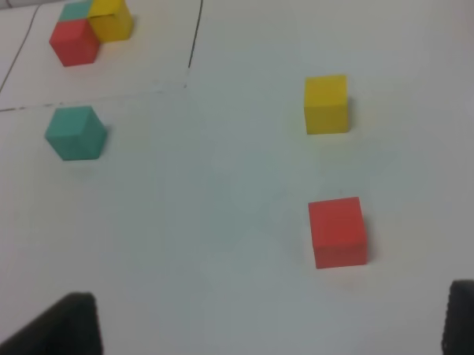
1. Moving the teal block located at (75, 133) only sideways to close the gap with the red block located at (337, 223), does it go left or right?
right
2. Scanning the photo from top to bottom, do you reach the red block located at (337, 223) after the teal block located at (75, 133)?
yes
3. Between the red block located at (337, 223) and the teal block located at (75, 133), which would max() with key set to pixel x return, the teal block located at (75, 133) or the red block located at (337, 223)?
the red block
4. If the camera panned left, would the yellow cube located at (326, 98)'s distance from the centre of the view grow?
yes
5. If a waterline drawn on the image rose steadily from its bottom edge, which of the teal block located at (75, 133) or the red block located at (337, 223) would it reach first?
the red block
